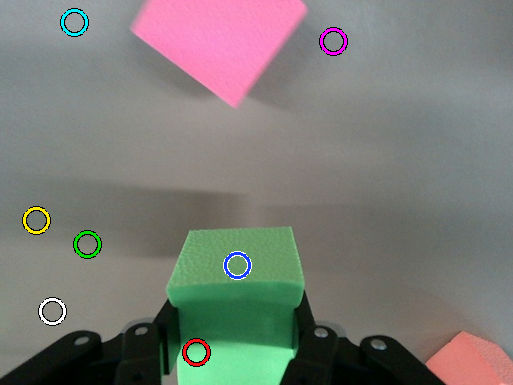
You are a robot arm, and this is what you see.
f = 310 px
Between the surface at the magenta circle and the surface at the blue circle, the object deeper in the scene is the surface at the magenta circle.
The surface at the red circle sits 6 inches from the camera.
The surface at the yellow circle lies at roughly 10 inches from the camera.
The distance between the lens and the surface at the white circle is 11 inches.
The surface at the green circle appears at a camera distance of 10 inches.
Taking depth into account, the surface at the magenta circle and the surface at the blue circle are 6 inches apart.
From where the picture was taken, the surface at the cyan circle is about 8 inches away.
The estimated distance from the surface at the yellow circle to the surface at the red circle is 8 inches.
